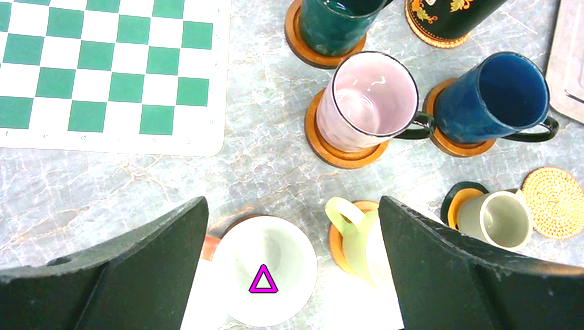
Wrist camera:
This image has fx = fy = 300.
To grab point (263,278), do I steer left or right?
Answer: That's left.
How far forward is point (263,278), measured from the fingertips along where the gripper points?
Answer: Still 2.8 cm.
